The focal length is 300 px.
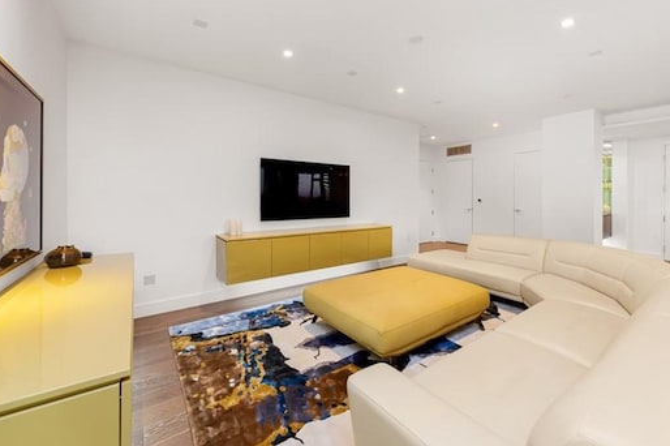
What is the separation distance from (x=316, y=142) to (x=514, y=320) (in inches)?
129

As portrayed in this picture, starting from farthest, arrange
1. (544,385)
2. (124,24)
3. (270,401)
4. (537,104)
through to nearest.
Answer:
(537,104) → (124,24) → (270,401) → (544,385)

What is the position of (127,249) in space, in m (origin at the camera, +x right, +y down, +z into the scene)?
(-2.03, 0.24, 3.08)

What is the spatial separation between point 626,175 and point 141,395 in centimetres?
798

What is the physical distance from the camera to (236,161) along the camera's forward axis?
3642 mm

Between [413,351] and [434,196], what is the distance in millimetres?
5883

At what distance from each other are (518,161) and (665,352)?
618 centimetres

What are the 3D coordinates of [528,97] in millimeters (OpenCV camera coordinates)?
(2645, -1729, 3904)

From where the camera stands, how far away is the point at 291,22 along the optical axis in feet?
7.63

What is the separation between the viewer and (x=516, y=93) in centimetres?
378

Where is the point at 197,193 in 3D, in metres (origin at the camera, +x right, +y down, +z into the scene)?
(-1.52, -0.35, 3.42)

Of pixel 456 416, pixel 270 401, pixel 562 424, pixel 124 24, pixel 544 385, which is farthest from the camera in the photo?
pixel 124 24

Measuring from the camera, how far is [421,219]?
738cm

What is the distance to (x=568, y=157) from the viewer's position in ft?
14.8

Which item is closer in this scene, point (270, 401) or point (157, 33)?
point (270, 401)

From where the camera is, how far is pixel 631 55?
268 cm

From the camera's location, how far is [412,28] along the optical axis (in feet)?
7.71

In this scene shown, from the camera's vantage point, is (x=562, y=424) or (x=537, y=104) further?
(x=537, y=104)

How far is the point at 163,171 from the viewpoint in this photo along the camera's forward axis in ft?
10.5

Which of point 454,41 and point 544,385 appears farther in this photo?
point 454,41

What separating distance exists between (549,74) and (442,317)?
2.98m

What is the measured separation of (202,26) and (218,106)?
1100 mm

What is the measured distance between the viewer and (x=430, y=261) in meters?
3.74
